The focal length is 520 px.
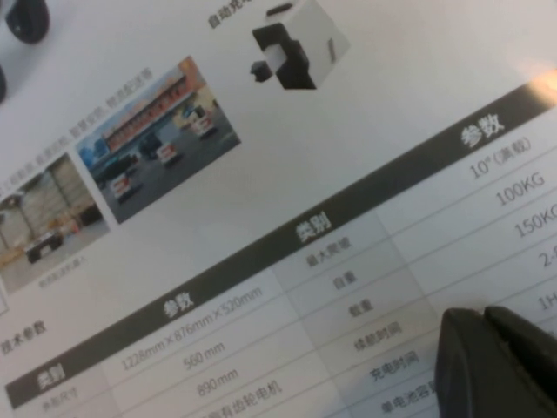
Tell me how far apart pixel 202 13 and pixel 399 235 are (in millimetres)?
80

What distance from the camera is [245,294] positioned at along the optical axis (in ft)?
0.438

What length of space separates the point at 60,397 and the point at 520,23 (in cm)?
15.1

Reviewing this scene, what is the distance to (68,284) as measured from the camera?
150 millimetres

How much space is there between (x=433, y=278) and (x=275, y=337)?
4.1 centimetres

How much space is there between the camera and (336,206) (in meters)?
0.128

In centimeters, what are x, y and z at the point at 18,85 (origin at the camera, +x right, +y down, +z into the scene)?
(-7.7, -3.9, 16.0)

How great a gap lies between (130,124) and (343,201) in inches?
2.54

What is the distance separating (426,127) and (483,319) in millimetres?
46

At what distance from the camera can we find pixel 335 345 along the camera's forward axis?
0.414ft

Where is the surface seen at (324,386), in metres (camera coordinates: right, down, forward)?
(0.012, 0.041, 0.126)

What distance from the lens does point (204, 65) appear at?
0.466 feet

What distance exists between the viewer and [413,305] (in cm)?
12.1

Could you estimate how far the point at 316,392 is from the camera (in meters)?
0.127

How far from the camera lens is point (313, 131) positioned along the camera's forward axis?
0.131m

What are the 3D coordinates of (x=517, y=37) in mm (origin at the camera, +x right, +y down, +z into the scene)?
(54, -40, 119)

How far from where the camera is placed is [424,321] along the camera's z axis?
0.395 ft
